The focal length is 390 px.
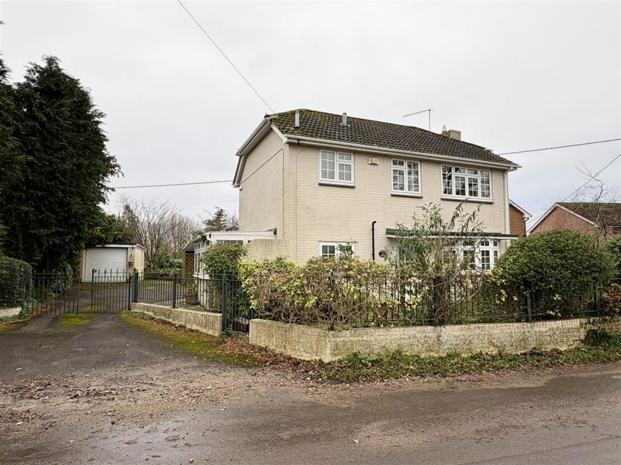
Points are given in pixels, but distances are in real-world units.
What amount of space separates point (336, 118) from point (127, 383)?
13.8m

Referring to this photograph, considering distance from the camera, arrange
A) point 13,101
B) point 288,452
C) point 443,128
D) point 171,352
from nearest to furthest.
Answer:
point 288,452 → point 171,352 → point 13,101 → point 443,128

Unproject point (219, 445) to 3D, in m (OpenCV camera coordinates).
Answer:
(-0.94, 2.20, 4.06)

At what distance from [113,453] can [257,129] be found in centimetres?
1326

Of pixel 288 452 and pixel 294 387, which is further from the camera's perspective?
pixel 294 387

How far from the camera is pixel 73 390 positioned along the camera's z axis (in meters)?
5.85

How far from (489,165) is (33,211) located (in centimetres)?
1883

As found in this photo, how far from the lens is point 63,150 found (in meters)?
16.4

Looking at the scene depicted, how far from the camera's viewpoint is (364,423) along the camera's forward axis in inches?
185

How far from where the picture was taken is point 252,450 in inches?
156

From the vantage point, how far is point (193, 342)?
9.08m

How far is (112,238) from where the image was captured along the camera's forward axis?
96.5 feet

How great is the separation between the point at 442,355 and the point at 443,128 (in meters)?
15.9

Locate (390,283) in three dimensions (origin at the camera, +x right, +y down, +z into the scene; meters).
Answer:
(1.54, 0.99, 7.61)

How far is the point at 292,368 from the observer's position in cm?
692

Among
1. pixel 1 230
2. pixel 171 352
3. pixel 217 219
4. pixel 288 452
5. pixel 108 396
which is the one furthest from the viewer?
pixel 217 219

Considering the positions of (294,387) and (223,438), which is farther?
(294,387)

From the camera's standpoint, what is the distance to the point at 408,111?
2153 cm

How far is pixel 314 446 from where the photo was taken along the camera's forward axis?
13.4ft

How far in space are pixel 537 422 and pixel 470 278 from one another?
3.54 m

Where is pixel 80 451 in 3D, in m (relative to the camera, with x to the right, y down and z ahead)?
(-2.29, 2.19, 3.93)

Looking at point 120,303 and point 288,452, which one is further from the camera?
point 120,303

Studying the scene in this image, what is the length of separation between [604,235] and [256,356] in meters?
14.5
